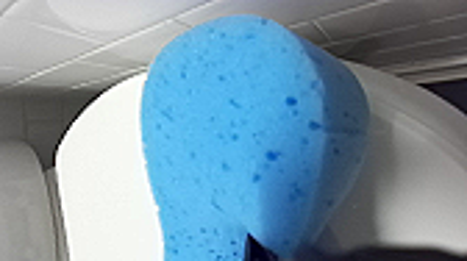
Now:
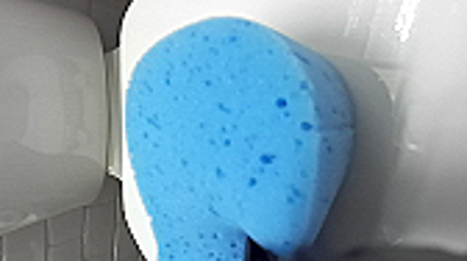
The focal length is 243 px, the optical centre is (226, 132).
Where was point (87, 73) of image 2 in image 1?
[29, 192]
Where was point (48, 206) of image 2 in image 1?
out of view
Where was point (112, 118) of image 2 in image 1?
[59, 225]
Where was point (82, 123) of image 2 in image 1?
[28, 240]
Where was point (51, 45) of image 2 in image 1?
out of view
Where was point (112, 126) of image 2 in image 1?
[60, 233]
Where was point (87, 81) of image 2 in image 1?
[30, 200]
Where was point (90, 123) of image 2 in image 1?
[37, 237]
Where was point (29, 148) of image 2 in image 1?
out of view
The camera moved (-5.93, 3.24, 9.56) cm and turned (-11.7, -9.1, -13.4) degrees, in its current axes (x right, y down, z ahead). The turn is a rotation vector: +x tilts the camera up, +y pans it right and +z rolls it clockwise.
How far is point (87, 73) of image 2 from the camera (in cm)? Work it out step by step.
Match in image 1: (29, 192)
Lens distortion: small
Without the rotation = (29, 192) rotated by (11.7, 9.1, 13.4) degrees = (86, 101)
Parallax in y = 101 - 73 = 28 px
Pixels from centre = 101 - 132 = -31 px
Depth = (focal length · move down - pixels from centre · move ahead) / parallax = (243 · 3.24 - (-31) · 9.56) / 28 = (787.32 - (-296.36)) / 28 = 1083.68 / 28 = 38.7 cm
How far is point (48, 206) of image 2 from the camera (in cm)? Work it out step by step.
Match in image 1: out of view, so can't triangulate
Depth by eye ≈ 39.4 cm
